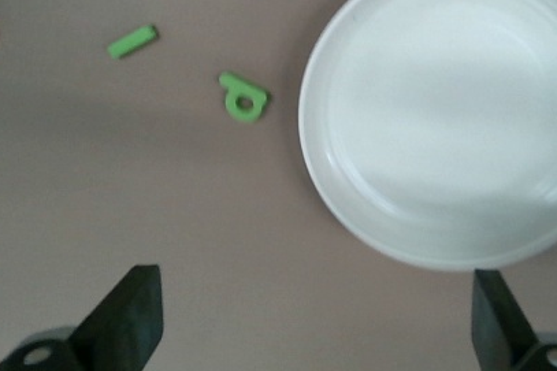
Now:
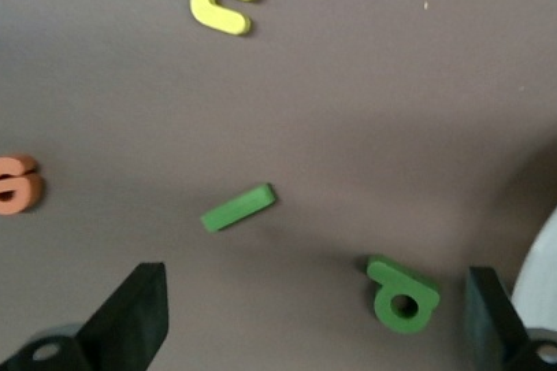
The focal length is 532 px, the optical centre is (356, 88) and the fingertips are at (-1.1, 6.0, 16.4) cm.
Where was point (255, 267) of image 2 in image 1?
[146, 82]
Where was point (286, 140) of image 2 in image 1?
out of view
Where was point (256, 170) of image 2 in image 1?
[142, 15]
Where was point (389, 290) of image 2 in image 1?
[234, 94]
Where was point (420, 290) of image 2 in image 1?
[254, 93]
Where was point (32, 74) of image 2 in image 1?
out of view
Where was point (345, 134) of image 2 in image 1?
out of view
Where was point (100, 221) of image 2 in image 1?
[36, 53]
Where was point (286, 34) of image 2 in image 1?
out of view
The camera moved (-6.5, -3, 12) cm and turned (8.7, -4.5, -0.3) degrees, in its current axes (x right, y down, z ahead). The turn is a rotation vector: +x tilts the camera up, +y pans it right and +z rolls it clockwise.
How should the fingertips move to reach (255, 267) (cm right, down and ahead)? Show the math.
Match in image 1: (146, 82)
Lens distortion: small
Corrected for the turn = (146, 82) rotated by (-8.7, 4.5, 0.3) degrees = (191, 161)
Disparity in y = 161 − 267 = -106 px
Pixels from centre = 161 − 88 = 73 px
Depth = (focal length × move down − pixels from centre × move ahead) ÷ disparity = (532 × (-3) − 73 × 12) ÷ (-106) = (-1596 − 876) ÷ (-106) = -2472 ÷ (-106) = 23.3 cm
Right of the camera = (x − centre x) × depth ÷ focal length = (255 − 356) × 23.3 ÷ 532 = -4.4 cm
Down from the camera = (y − centre y) × depth ÷ focal length = (267 − 88) × 23.3 ÷ 532 = 7.8 cm
From the fingertips = (right, down, depth) − fingertips = (-4.4, 7.8, 23.3) − (-1.1, 6.0, 16.4) = (-3.3, 1.8, 6.9) cm
Between the fingers? no
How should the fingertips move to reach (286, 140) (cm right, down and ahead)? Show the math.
Match in image 1: out of view, so can't triangulate
Depth ≈ 22.1 cm
Right of the camera = (x − centre x) × depth ÷ focal length = (286 − 356) × 22.1 ÷ 532 = -2.9 cm
Down from the camera = (y − centre y) × depth ÷ focal length = (140 − 88) × 22.1 ÷ 532 = 2.2 cm
From the fingertips = (right, down, depth) − fingertips = (-2.9, 2.2, 22.1) − (-1.1, 6.0, 16.4) = (-1.8, -3.8, 5.7) cm
Between the fingers? no
